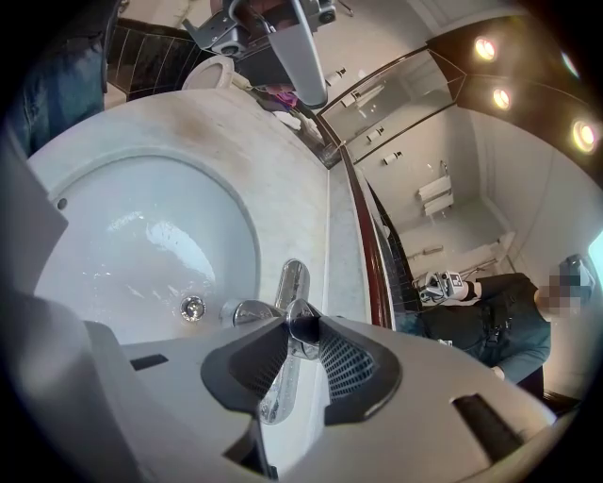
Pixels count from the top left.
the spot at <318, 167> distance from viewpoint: 64.3 centimeters
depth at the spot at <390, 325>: 18.0 centimeters
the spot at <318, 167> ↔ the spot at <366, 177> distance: 84.8 centimeters
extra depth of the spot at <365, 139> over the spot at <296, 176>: 56.1 centimeters
